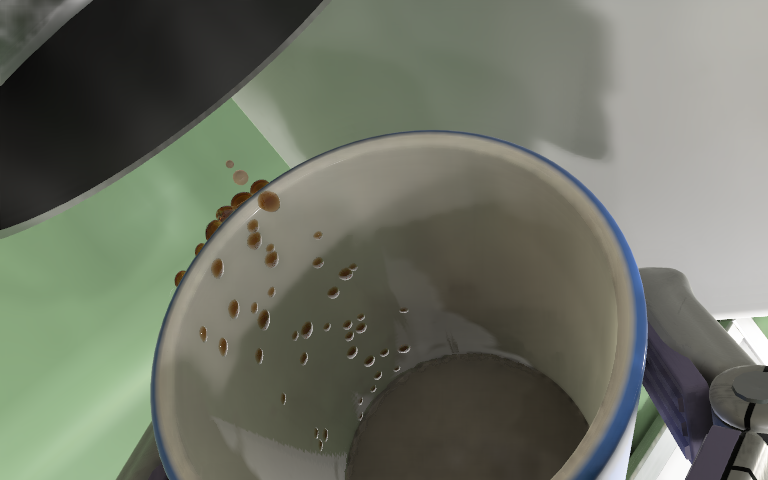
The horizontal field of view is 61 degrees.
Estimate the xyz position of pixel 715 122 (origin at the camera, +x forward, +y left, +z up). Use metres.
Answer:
(0.124, -0.064, 0.023)

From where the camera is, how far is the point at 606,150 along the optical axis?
0.148 meters

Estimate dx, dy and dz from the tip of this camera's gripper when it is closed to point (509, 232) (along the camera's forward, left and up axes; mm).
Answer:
(7, -20, 27)

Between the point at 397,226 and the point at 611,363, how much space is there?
2.14 inches

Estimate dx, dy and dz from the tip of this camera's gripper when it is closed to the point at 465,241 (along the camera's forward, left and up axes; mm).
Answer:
(18, -12, 25)

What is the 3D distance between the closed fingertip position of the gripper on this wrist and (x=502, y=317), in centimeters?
4.8

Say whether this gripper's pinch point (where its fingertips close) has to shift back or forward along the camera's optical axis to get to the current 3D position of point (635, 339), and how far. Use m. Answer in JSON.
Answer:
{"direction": "back", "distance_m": 0.038}

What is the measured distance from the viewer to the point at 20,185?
130 millimetres

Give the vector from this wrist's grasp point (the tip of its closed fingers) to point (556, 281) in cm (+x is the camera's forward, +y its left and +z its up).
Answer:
(0.6, -2.9, 1.7)

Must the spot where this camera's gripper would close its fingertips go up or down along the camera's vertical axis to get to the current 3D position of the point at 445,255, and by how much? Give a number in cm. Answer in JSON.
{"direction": "up", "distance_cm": 2.2}

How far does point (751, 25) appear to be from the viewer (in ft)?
0.355

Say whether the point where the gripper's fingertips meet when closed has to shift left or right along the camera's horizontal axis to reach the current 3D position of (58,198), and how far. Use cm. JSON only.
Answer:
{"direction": "left", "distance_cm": 7.3}

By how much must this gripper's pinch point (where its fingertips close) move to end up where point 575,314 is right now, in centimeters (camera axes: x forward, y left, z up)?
(0.7, -3.3, 1.0)

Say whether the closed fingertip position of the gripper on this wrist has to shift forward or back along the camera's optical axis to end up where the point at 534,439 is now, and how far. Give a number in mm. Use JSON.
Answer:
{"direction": "forward", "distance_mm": 45}

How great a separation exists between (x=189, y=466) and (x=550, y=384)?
0.368ft

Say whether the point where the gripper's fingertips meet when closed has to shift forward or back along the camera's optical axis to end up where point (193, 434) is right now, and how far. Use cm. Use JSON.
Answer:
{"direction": "back", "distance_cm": 2.1}

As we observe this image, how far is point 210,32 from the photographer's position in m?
0.154

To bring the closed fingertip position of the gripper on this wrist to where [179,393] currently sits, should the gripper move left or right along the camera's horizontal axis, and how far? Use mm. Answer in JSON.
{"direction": "left", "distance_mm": 40}

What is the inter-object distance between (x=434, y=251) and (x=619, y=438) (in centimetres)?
7.4

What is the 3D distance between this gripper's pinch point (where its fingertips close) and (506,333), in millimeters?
54
